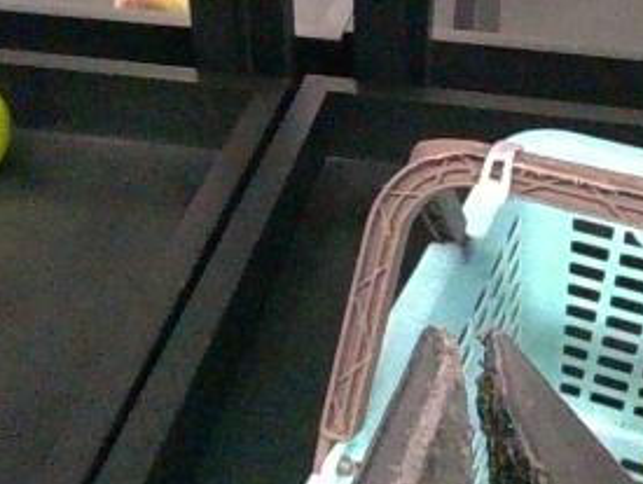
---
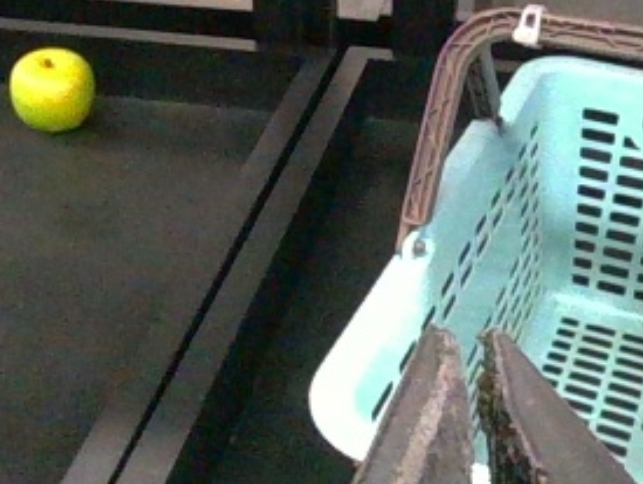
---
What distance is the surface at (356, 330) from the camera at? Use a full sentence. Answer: Along the camera's viewing axis, the surface at (356, 330) is 0.433 m out.
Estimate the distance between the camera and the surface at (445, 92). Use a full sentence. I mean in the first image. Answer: The z-distance from the camera to the surface at (445, 92) is 0.814 m.
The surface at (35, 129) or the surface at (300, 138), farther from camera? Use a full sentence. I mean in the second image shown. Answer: Between the surface at (300, 138) and the surface at (35, 129), the one that lies farther from the camera is the surface at (35, 129).
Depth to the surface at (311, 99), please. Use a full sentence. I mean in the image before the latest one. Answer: Seen from the camera, the surface at (311, 99) lies at a depth of 0.811 m.
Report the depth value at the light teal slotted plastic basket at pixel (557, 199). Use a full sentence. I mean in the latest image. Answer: The camera is separated from the light teal slotted plastic basket at pixel (557, 199) by 0.681 m.
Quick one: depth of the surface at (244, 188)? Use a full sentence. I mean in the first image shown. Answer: Along the camera's viewing axis, the surface at (244, 188) is 0.723 m out.
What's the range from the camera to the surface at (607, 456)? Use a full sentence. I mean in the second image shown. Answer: From where the picture was taken, the surface at (607, 456) is about 0.076 m away.
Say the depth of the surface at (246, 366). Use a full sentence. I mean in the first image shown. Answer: The image puts the surface at (246, 366) at a depth of 0.639 m.
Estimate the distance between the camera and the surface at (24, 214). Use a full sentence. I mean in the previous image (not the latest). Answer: The distance from the camera to the surface at (24, 214) is 0.791 m.
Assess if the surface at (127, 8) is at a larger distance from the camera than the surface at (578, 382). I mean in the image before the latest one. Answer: Yes
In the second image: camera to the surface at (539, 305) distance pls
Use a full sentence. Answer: The surface at (539, 305) lies at roughly 0.703 m from the camera.
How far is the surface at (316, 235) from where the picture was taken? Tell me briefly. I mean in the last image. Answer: The depth of the surface at (316, 235) is 0.783 m.
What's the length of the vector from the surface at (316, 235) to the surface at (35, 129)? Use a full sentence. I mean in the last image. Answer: As the crow flies, the surface at (316, 235) to the surface at (35, 129) is 0.352 m.
